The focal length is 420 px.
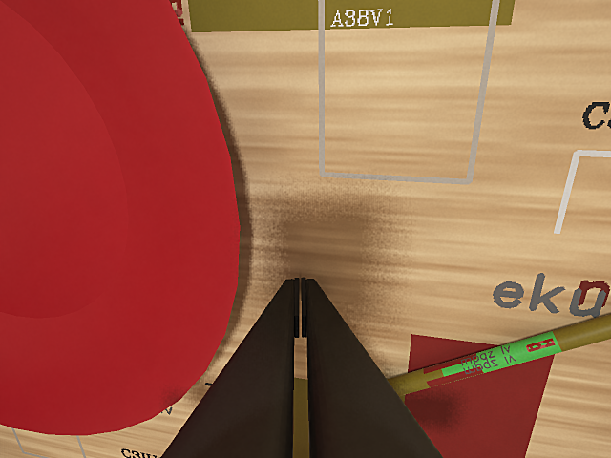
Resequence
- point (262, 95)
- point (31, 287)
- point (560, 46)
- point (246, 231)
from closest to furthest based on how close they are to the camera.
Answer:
point (560, 46) < point (262, 95) < point (246, 231) < point (31, 287)

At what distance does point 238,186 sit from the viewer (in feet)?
0.500

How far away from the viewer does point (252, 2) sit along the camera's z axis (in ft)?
0.413

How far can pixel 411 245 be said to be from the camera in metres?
0.146

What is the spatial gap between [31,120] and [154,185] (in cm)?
5.4

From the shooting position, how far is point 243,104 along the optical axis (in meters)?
0.139

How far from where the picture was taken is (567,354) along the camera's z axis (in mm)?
150

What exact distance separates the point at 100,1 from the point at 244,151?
5.9 centimetres

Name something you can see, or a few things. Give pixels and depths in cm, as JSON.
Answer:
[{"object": "pen", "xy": [505, 355], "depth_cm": 14.8}]

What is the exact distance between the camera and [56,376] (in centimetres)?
20.1

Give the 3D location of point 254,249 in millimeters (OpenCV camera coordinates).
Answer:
(-20, 8, 162)

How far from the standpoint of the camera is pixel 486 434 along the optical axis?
0.173m

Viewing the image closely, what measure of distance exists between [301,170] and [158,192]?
5.2 cm

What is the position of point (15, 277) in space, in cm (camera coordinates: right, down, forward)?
(-13.3, 2.2, 19.3)

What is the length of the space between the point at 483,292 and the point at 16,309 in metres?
0.209

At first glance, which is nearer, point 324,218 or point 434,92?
point 434,92

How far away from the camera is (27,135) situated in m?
0.160

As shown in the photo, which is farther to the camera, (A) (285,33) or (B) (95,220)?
(B) (95,220)
